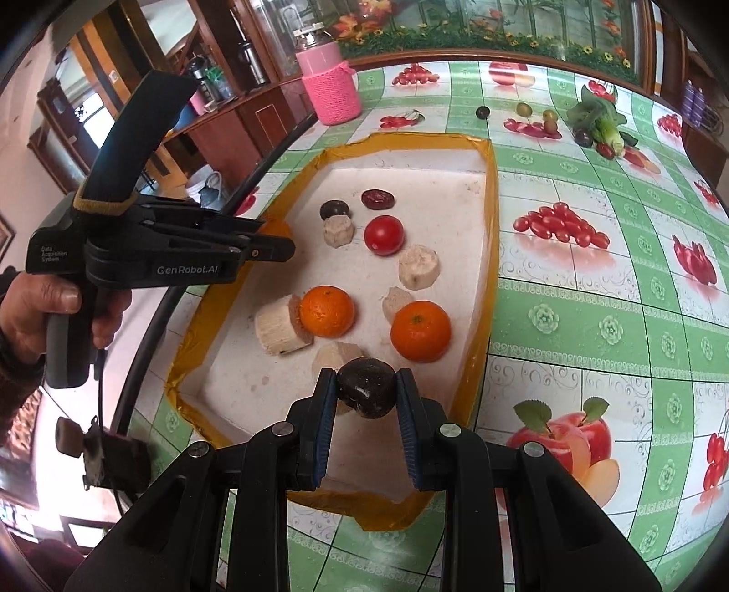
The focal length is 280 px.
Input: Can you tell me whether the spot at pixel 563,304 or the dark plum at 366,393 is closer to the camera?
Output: It's the dark plum at 366,393.
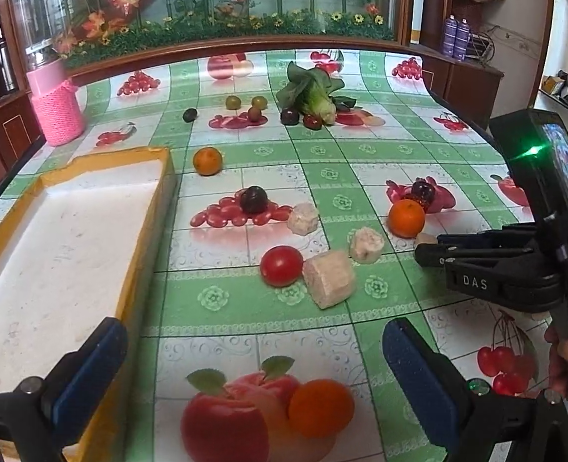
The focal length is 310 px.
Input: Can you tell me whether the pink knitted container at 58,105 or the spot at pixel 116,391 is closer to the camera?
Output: It's the spot at pixel 116,391.
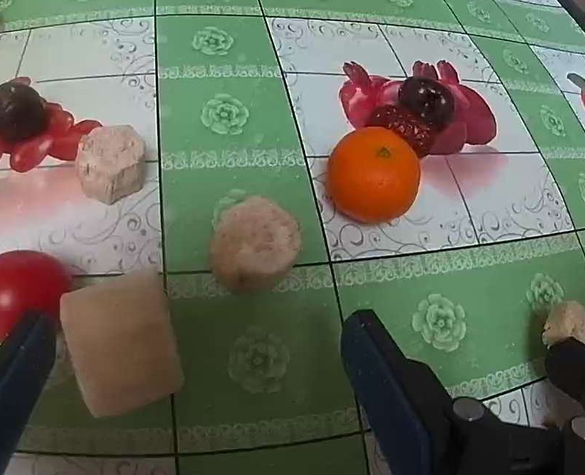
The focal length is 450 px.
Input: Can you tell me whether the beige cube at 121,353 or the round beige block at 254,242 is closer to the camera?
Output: It's the beige cube.
